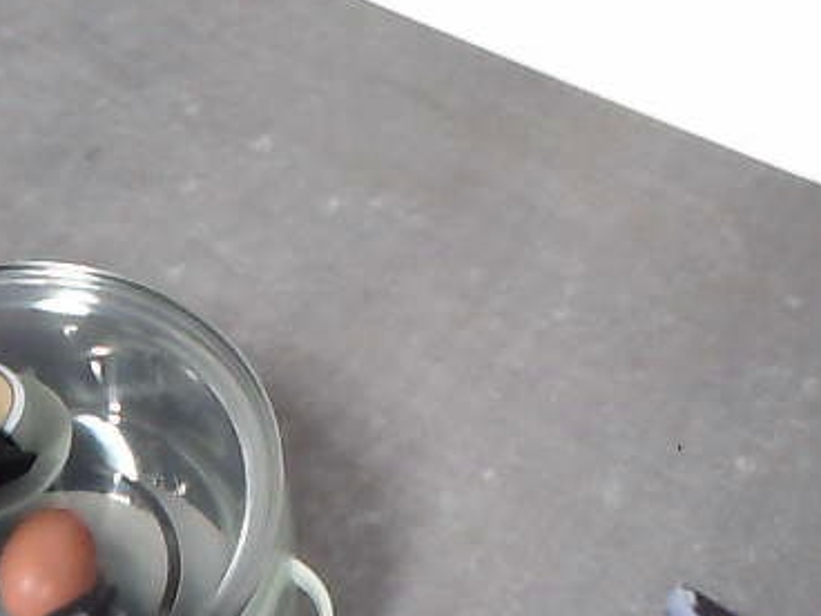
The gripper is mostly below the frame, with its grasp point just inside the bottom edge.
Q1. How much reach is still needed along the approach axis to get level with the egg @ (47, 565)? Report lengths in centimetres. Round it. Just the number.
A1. 28

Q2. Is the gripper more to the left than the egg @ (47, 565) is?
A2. no

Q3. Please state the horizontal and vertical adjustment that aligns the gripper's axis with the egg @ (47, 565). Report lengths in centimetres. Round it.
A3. 16 left, 15 down

